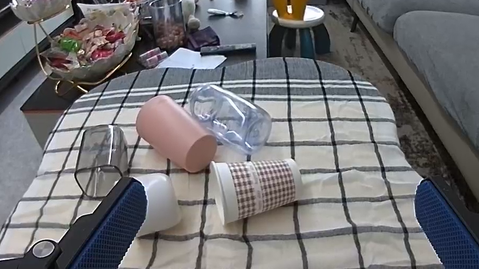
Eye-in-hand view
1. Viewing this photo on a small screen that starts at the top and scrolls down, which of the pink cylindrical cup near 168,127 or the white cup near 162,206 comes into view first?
The pink cylindrical cup.
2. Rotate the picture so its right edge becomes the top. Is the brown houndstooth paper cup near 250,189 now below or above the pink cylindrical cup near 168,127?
Above.
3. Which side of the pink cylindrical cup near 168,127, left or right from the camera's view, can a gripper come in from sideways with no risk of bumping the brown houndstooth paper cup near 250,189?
Left.
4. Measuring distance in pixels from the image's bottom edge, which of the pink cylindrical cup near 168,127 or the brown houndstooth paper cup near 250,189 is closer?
The brown houndstooth paper cup.
